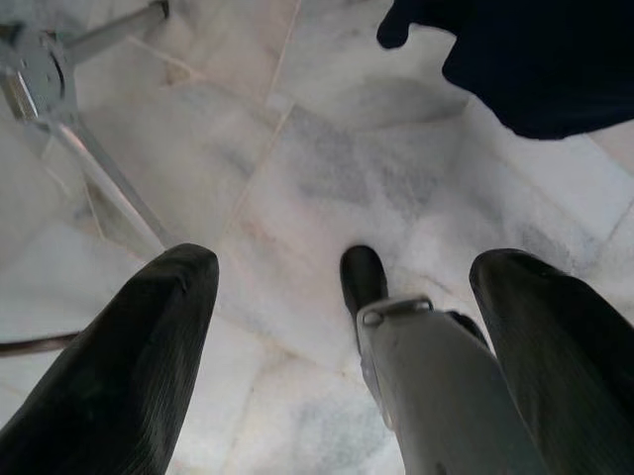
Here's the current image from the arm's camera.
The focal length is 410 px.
| camera proximity the point at x=257, y=147 vs the point at x=213, y=276 | the point at x=213, y=276 |
| sensor-to-point at x=521, y=299 distance | 8 cm |
| the point at x=446, y=197 z-depth | 64 cm |
| measured distance the point at x=521, y=299 to the point at x=264, y=251 | 57 cm |
